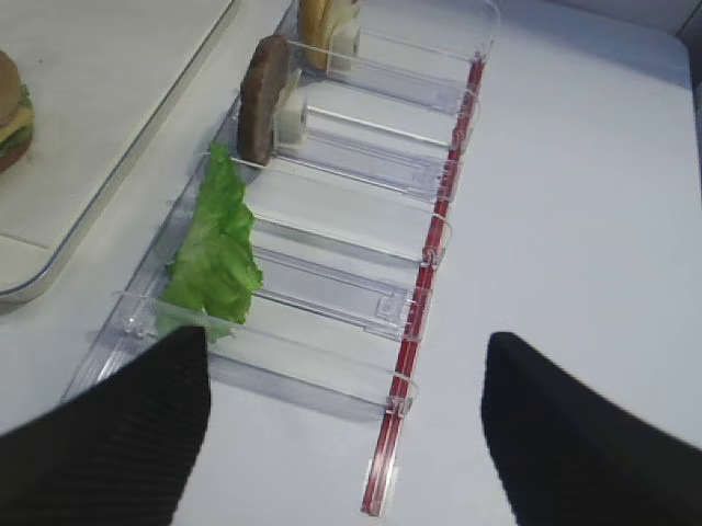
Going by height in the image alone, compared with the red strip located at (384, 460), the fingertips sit higher.
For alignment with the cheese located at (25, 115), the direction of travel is left.
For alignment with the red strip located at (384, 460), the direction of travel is right.
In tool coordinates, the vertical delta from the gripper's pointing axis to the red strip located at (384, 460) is 15.7 centimeters down.
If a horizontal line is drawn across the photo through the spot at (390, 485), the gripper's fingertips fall above it.
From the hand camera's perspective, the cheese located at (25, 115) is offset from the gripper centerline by 1.6 centimeters up.
